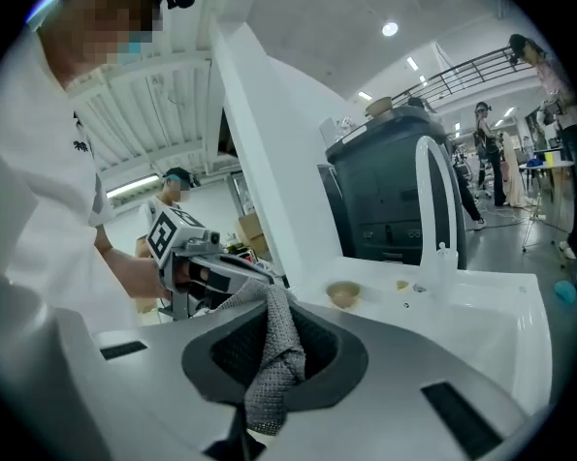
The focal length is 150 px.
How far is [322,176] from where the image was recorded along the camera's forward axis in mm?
1055

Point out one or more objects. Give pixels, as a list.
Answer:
- grey cloth [278, 369]

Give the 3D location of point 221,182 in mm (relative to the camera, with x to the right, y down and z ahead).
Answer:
(-1566, -1138, 3149)

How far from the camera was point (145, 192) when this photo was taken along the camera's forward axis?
2.323 m

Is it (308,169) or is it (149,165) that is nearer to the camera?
(308,169)

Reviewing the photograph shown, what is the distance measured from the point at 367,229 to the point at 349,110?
9.867 ft

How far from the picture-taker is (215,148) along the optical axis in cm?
236.4

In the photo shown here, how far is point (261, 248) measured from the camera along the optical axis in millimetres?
1646

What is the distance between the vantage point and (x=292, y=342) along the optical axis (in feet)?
0.249

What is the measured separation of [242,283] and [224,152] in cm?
325.6

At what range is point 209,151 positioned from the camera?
2383mm

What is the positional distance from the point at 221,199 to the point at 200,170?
865 millimetres

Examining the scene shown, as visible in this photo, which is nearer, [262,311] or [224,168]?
[262,311]

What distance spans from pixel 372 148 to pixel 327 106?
2398mm

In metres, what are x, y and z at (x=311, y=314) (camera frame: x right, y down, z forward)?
(0.015, 0.051, 0.082)

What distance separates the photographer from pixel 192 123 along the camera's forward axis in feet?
5.664

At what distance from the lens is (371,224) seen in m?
0.662

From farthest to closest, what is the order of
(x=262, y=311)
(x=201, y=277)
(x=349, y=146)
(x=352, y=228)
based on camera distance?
1. (x=352, y=228)
2. (x=349, y=146)
3. (x=201, y=277)
4. (x=262, y=311)
